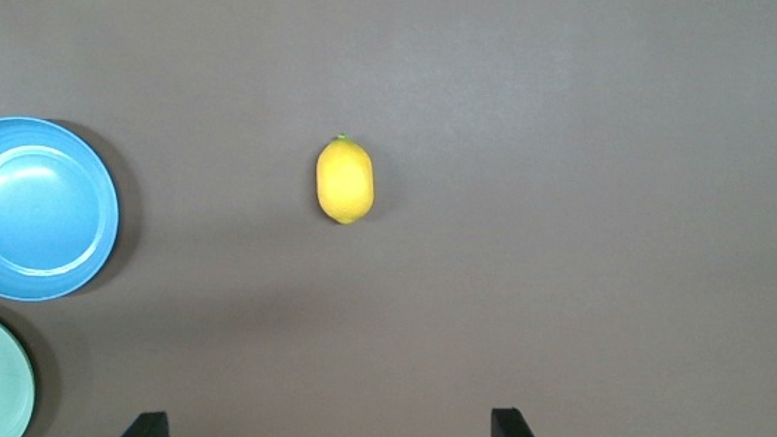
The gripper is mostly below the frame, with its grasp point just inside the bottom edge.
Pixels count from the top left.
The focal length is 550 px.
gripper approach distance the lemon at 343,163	39.5 cm
